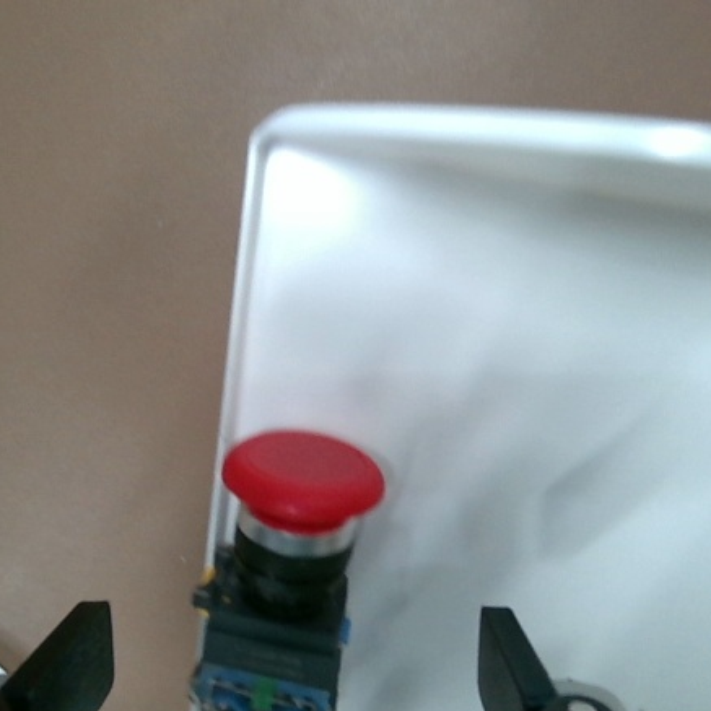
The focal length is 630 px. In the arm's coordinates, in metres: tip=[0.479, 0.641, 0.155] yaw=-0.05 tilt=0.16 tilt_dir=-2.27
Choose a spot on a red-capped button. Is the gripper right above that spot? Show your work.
Red-capped button: pixel (303, 480)
Where the gripper would land: (318, 552)
Gap right in the picture: about -0.006 m
Gap up in the picture: about 0.022 m
Picture right, in the arm's axes = (cos(yaw), sin(yaw)) = (cos(-0.05), sin(-0.05)) = (0.999, -0.050)
Picture up, in the arm's axes = (-sin(yaw), cos(yaw)) = (0.050, 0.999)
Move = gap right * picture right + gap up * picture up = -0.006 * (0.999, -0.050) + 0.022 * (0.050, 0.999) = (-0.005, 0.022) m
New position = tip + move = (0.479, 0.641) + (-0.005, 0.022) = (0.474, 0.663) m
Distance to move = sqrt((-0.005)^2 + 0.022^2) = 0.023 m
Lined up (within 0.02 m)? 0.023 >= 0.02, so no
